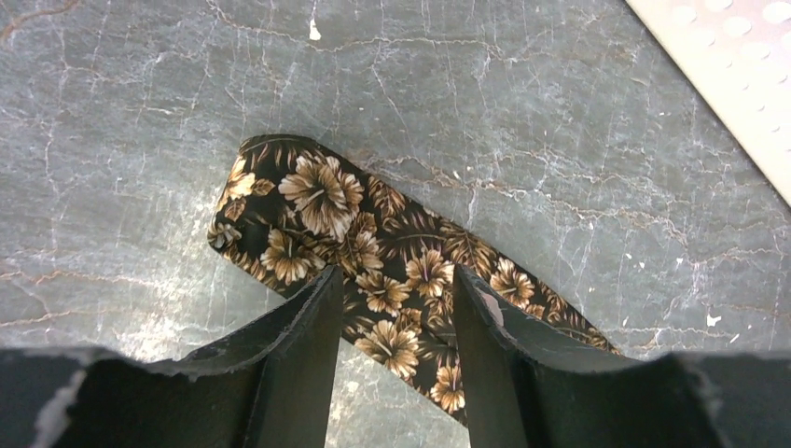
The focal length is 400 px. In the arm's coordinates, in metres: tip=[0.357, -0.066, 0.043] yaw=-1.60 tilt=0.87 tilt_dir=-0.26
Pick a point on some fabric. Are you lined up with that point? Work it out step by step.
Fabric: at (309, 215)
Going straight down, the gripper lands at: (383, 267)
Error right in the picture: about -0.031 m
Error up in the picture: about 0.023 m
Picture right, in the arm's axes = (cos(yaw), sin(yaw)) = (cos(-1.60), sin(-1.60)) = (-0.029, -1.000)
Picture up, in the arm's axes = (-sin(yaw), cos(yaw)) = (1.000, -0.029)
Move = error right * picture right + error up * picture up = -0.031 * (-0.029, -1.000) + 0.023 * (1.000, -0.029) = (0.024, 0.030) m
New position = tip + move = (0.357, -0.066) + (0.024, 0.030) = (0.381, -0.036) m
Length of the move = sqrt(0.024^2 + 0.030^2) = 0.038 m
Lined up (within 0.02 m)? 0.038 >= 0.02, so no
